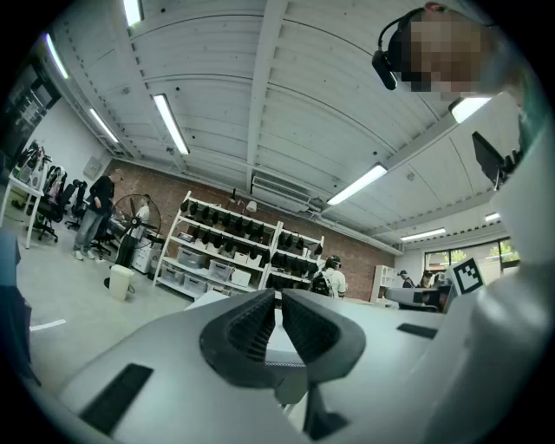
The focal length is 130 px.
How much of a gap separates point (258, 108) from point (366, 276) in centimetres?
529.1

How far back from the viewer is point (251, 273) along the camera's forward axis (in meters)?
3.000

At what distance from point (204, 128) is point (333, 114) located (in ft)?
7.550

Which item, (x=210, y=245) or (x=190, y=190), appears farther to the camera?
(x=190, y=190)

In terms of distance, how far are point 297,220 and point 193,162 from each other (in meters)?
3.451

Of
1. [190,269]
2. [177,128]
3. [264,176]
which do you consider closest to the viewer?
[177,128]

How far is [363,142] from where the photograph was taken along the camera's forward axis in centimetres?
150.1

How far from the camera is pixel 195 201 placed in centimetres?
253.7

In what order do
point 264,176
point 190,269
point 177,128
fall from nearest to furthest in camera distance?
point 177,128
point 190,269
point 264,176

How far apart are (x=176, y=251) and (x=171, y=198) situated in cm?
155.6

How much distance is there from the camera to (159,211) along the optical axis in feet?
9.841

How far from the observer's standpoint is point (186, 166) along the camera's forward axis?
343.1 cm

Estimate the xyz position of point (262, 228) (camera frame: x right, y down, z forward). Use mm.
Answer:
(-304, 86, 2648)

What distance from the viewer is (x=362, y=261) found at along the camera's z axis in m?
3.926

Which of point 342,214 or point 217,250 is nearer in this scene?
point 217,250

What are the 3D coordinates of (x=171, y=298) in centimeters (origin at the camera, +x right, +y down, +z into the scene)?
(-202.2, 142.3, 189.9)

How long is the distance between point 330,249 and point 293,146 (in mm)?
3028

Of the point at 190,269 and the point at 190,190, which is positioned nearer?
the point at 190,269

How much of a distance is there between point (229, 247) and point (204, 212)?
904 millimetres

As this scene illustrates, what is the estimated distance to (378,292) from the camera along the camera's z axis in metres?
3.497

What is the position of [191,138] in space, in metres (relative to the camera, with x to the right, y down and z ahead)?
(-1.943, -1.948, 2.338)

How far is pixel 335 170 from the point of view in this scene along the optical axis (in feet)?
7.304

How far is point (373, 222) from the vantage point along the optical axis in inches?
136.28
